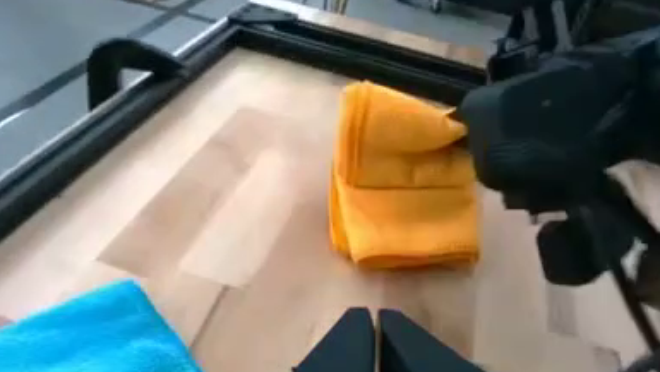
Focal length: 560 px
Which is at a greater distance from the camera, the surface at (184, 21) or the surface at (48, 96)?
surface at (184, 21)
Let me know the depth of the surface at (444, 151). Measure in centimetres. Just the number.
36.1
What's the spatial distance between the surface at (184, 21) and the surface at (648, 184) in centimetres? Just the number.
269.7
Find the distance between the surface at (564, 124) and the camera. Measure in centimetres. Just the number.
23.4
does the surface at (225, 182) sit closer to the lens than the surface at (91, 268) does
No.
